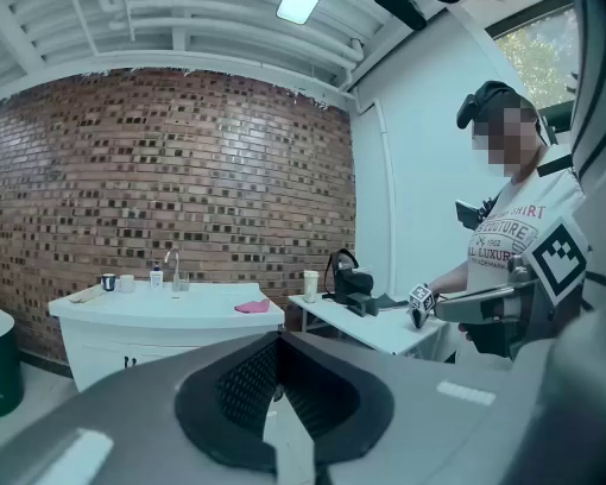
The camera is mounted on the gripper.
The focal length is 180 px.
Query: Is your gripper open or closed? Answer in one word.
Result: Open
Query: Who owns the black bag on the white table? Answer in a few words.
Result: Can't tell from the photo.
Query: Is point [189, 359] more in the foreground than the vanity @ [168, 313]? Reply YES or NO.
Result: YES.
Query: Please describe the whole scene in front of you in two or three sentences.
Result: I see a room with a brick wall at the back and a white wall to its right, with exposed white pipes on the ceiling. In front of the brick wall is a white sink cabinet with a faucet, cups, a bottle and a pink cloth on it, next to a white table holding a black bag and a tumbler. On the right stands a person in a white printed T-shirt with a device on their head, near some equipment with black-and-white square markers.
